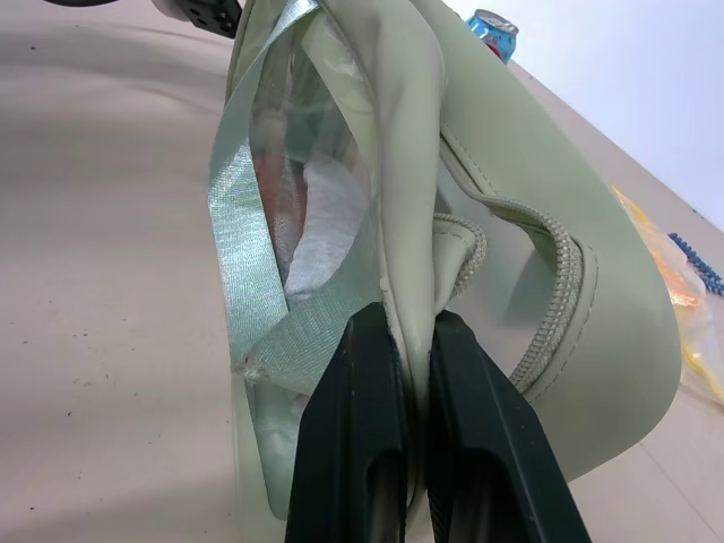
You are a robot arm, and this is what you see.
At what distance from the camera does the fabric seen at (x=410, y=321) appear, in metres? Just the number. 0.075
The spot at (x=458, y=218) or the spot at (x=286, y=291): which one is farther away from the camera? spot at (x=286, y=291)
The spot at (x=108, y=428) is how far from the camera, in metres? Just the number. 0.184
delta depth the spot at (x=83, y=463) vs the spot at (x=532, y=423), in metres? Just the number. 0.108
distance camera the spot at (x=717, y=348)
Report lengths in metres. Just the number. 0.357
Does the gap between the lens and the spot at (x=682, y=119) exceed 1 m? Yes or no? no
